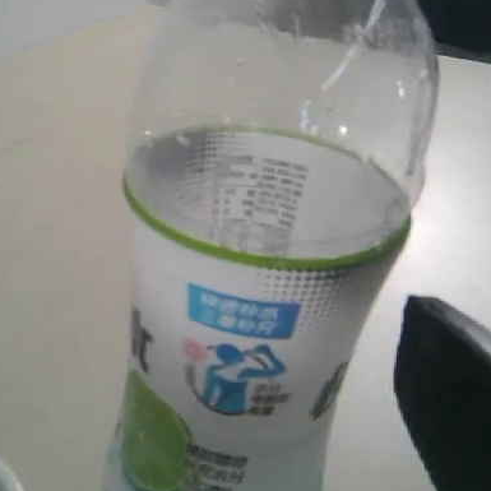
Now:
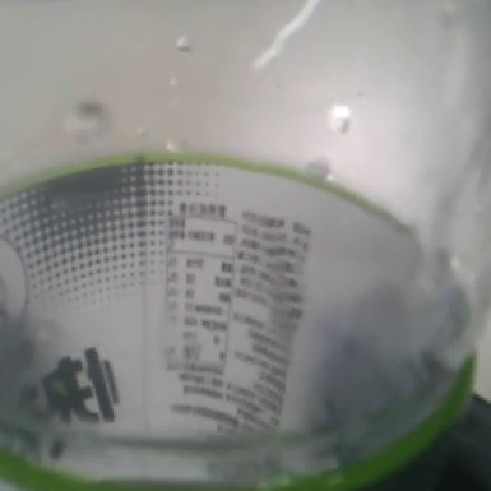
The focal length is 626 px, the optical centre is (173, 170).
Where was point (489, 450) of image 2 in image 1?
on the gripper
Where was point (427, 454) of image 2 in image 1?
on the gripper
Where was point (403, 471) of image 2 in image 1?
on the gripper
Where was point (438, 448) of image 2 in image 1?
on the gripper
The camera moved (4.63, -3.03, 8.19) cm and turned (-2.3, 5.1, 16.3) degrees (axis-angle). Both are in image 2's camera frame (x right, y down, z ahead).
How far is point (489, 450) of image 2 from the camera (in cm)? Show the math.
Match in image 1: it moves with the camera, so can't triangulate
Estimated depth ≈ 6.8 cm
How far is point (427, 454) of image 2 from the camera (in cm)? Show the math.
Match in image 1: it moves with the camera, so can't triangulate
Estimated depth ≈ 6.8 cm
